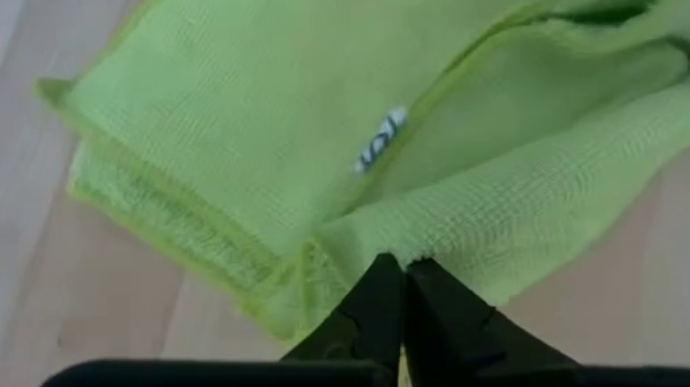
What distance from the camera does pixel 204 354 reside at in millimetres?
140

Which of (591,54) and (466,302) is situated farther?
(591,54)

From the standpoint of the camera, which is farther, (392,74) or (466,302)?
(392,74)

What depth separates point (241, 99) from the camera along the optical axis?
14.8 centimetres

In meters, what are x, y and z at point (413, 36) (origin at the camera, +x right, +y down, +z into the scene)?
(0.023, -0.052, 0.150)

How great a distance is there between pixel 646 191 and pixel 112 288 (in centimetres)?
17.6

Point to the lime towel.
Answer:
(351, 248)

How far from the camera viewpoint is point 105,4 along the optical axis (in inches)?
6.21

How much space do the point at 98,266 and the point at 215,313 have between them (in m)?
0.041

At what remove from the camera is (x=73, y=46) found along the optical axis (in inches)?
6.12

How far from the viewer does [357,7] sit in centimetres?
15.2

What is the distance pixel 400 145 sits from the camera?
14.2 cm

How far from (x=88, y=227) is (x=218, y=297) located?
4.8 centimetres

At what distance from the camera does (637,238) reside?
0.471 ft

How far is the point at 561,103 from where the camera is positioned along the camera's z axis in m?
0.142

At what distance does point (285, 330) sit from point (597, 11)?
14.0 centimetres

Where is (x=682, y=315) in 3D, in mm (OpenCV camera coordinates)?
(108, 39, 140)

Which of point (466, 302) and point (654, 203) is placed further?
point (654, 203)
